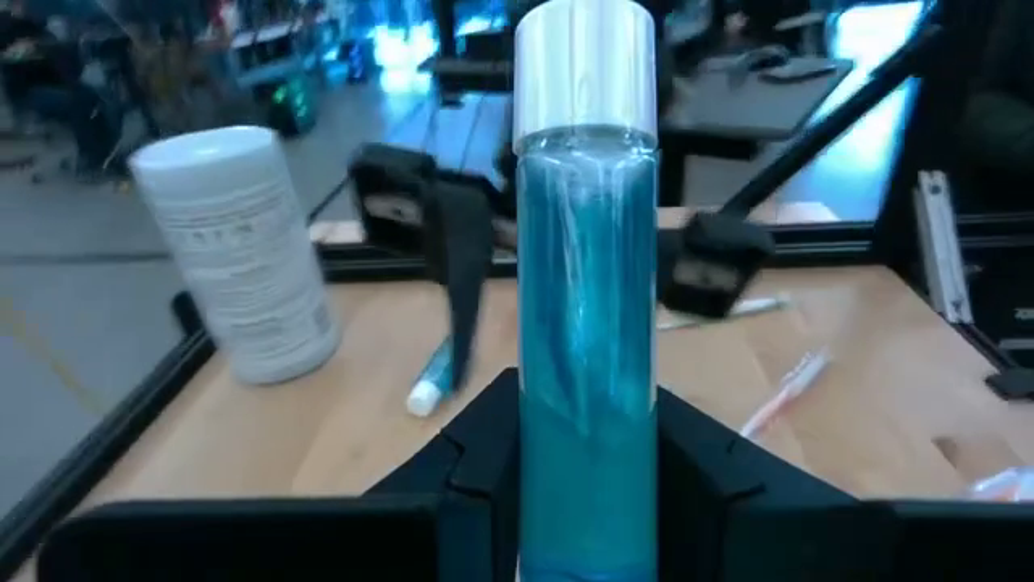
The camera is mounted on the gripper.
1. Horizontal position check: is the white cap at (584, 49) right or left of the tall whitish canister at (214, 178) in the image?
right
2. Thinking about the white cap at (584, 49), would the tall whitish canister at (214, 178) need to go farther away from the camera or closer to the camera to end up in the same spot?
closer
